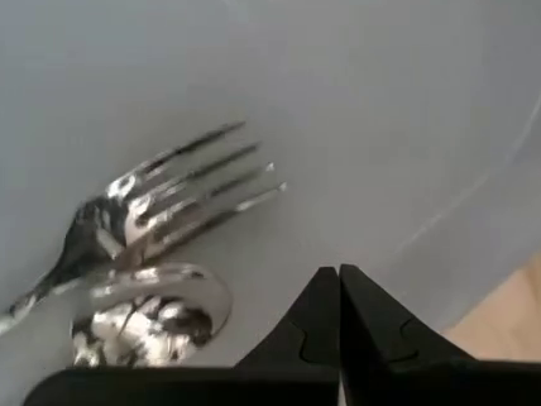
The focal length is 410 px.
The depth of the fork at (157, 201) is 135mm.
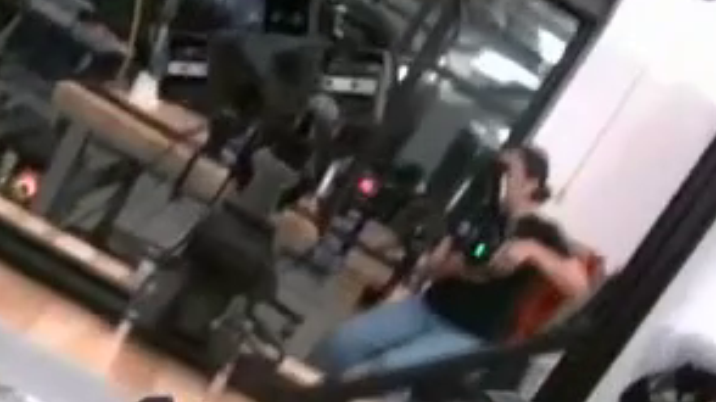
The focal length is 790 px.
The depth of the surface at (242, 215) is 761mm.
